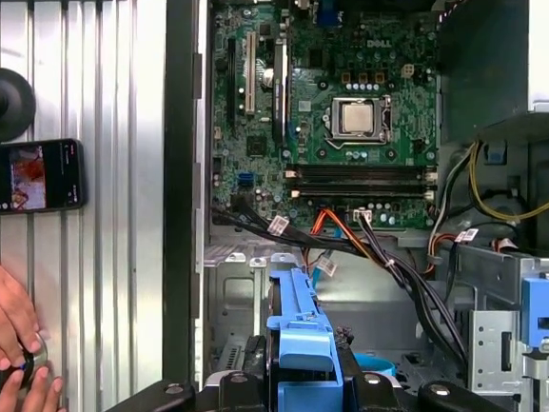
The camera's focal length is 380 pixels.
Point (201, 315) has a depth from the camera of 262 mm.
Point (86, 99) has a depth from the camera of 428 mm.
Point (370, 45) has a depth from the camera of 407 mm.
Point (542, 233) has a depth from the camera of 387 mm.
